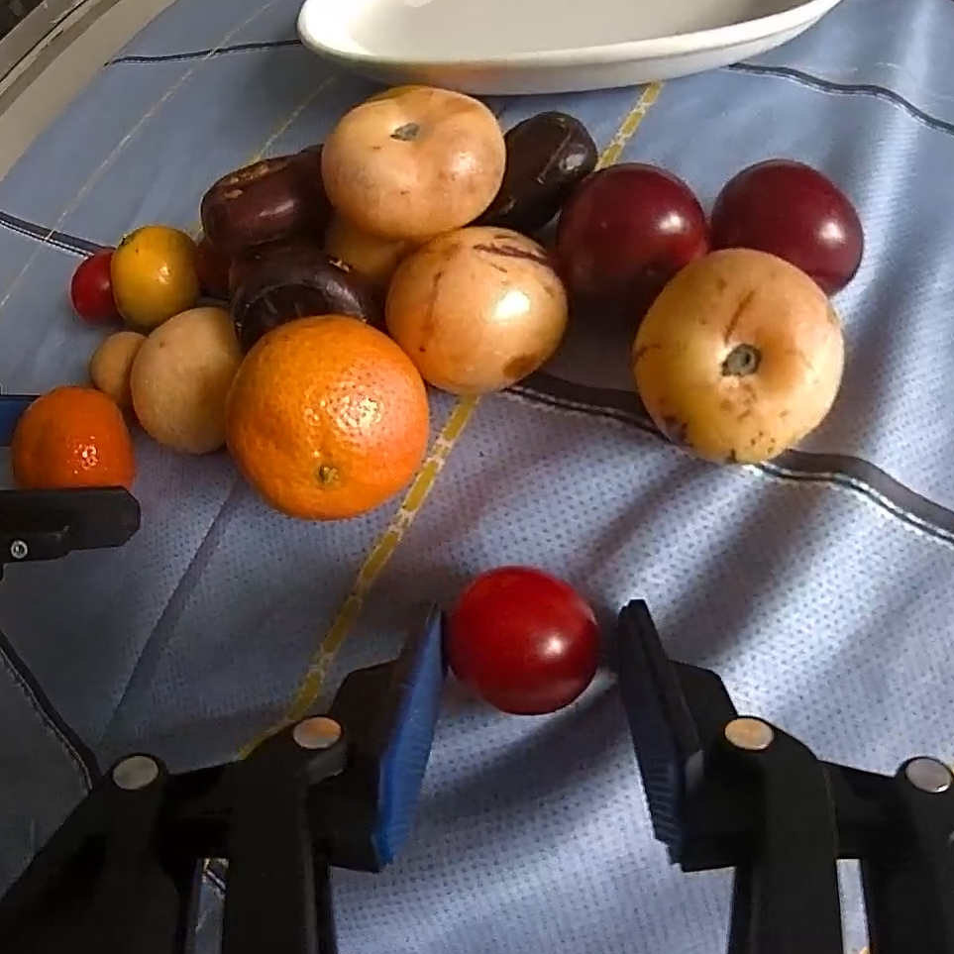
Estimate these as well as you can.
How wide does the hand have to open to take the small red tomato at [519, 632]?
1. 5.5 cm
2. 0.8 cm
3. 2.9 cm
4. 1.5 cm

3

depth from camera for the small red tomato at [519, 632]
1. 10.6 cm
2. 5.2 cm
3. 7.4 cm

1

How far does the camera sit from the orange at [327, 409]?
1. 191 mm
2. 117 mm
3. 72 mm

2

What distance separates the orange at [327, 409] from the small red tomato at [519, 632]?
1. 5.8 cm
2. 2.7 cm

1

